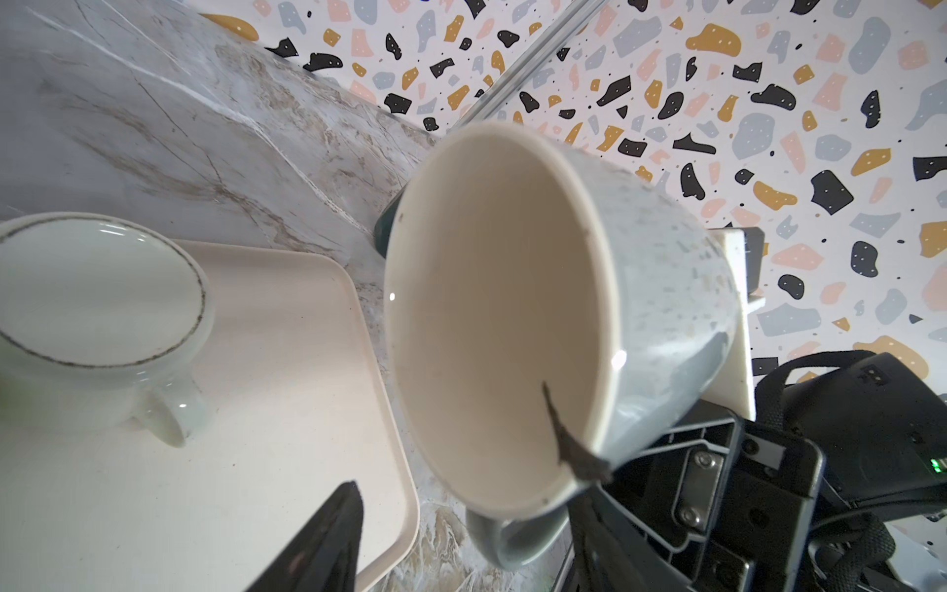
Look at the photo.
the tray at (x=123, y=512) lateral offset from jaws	left 187 millimetres
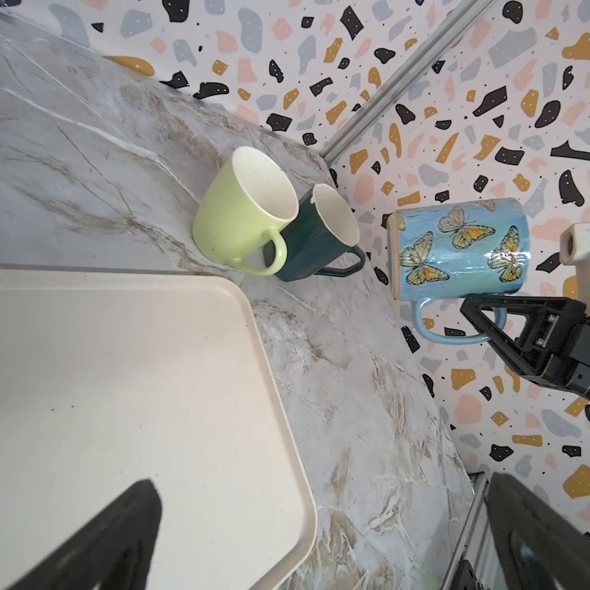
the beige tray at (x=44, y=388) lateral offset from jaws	left 188 millimetres
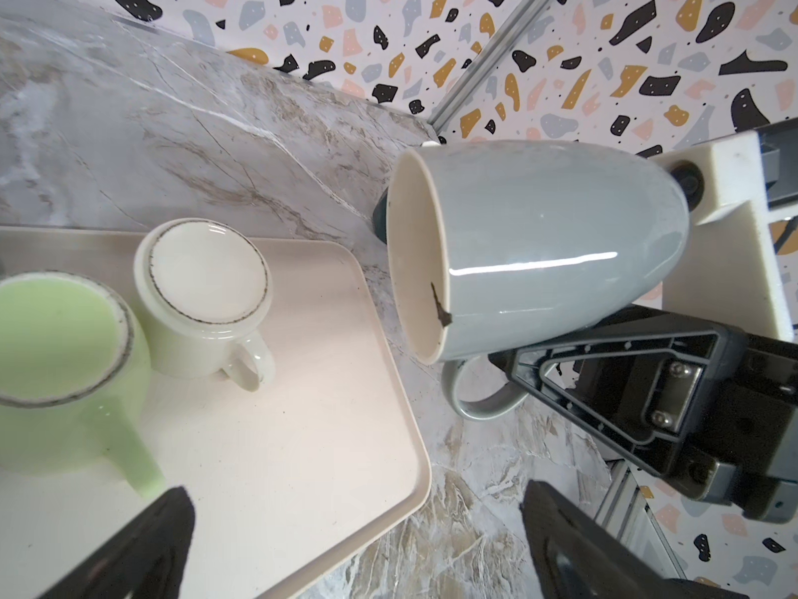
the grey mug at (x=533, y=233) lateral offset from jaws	right 55 millimetres
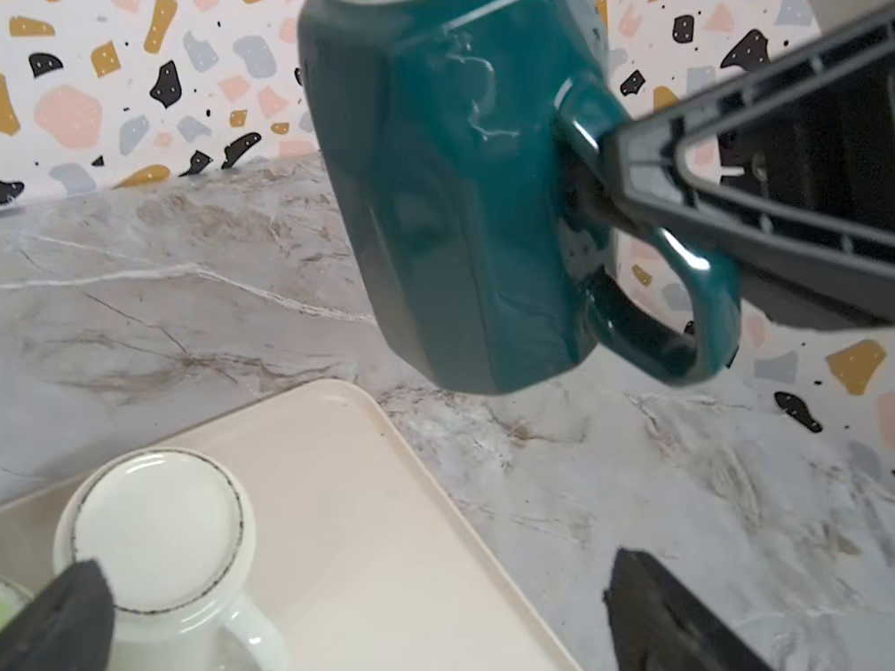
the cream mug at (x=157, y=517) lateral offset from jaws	left 88 millimetres
